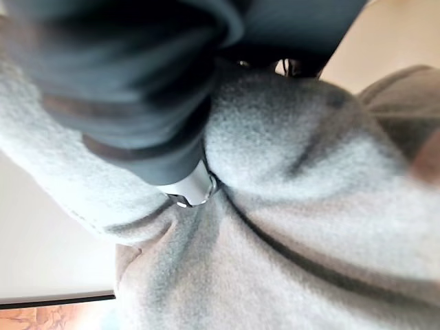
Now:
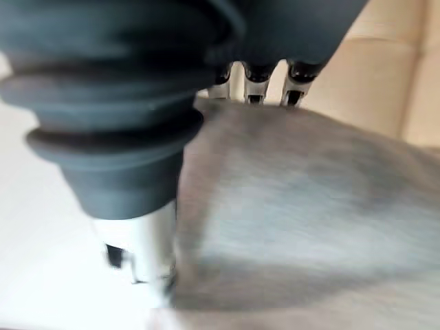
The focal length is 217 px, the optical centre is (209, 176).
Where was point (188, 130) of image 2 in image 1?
on the gripper
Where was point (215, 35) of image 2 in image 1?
on the gripper
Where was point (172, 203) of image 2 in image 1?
on the gripper
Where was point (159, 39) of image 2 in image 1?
on the gripper
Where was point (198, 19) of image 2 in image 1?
on the gripper
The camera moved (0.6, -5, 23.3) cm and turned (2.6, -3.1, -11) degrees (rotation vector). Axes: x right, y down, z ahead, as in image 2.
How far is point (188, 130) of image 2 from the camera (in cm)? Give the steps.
Match in image 1: it moves with the camera, so can't triangulate
Depth by eye ≈ 6.1 cm
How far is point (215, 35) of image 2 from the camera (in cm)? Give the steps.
Match in image 1: it moves with the camera, so can't triangulate
Depth by eye ≈ 6.1 cm
